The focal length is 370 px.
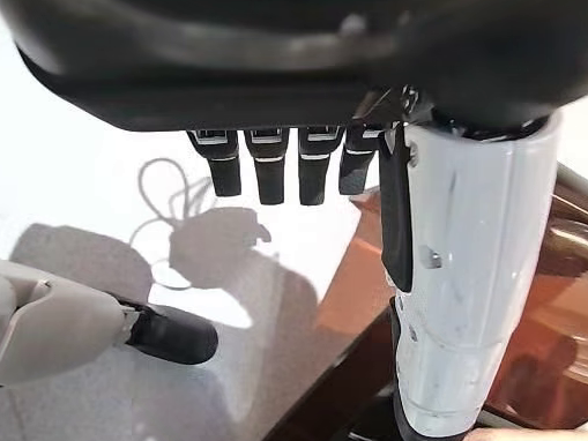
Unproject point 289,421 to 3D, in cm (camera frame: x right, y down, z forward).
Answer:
(-0.6, 23.8, 43.8)

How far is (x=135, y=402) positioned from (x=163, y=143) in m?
0.356

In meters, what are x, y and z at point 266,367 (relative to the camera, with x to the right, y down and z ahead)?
(-0.039, 0.207, 0.521)

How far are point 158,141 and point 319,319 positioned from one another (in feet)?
1.171

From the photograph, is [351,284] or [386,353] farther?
[351,284]

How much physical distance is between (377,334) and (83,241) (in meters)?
0.394

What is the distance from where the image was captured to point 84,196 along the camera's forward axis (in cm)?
50.9

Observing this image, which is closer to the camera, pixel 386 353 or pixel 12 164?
pixel 386 353

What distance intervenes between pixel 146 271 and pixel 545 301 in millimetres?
537

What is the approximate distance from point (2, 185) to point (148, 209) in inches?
7.22

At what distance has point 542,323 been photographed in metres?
0.507

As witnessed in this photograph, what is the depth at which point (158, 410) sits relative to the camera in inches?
18.69

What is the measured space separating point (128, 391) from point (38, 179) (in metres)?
0.306

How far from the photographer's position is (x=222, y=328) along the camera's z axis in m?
0.518

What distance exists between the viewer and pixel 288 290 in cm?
55.6

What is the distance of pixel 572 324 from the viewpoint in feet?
1.558

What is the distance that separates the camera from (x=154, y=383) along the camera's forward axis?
48.0 cm

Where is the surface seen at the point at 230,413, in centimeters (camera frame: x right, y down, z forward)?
(-8.5, 25.9, 49.5)

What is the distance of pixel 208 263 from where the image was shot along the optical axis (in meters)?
0.532

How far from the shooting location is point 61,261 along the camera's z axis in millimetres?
483

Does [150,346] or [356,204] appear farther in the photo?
[356,204]
